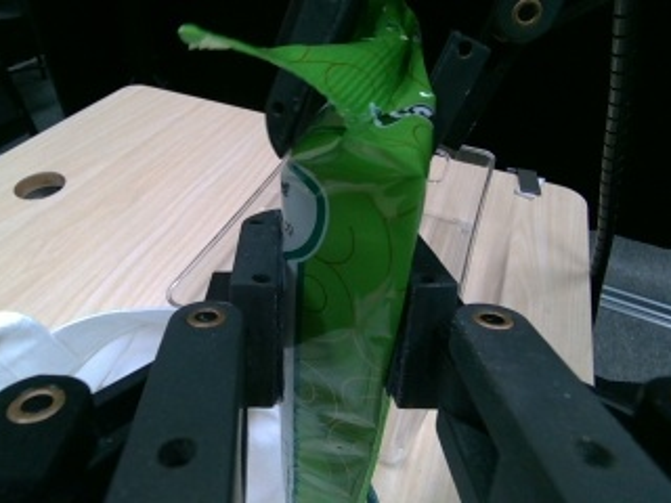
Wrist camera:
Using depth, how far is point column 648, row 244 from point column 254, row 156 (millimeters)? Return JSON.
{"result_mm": 1313}
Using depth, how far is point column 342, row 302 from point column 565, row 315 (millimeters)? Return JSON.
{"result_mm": 344}
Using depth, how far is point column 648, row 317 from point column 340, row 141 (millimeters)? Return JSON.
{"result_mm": 1420}
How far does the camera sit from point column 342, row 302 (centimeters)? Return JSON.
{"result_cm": 8.2}
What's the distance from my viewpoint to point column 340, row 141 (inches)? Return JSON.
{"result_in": 2.6}
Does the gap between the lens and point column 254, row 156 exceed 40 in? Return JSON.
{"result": false}
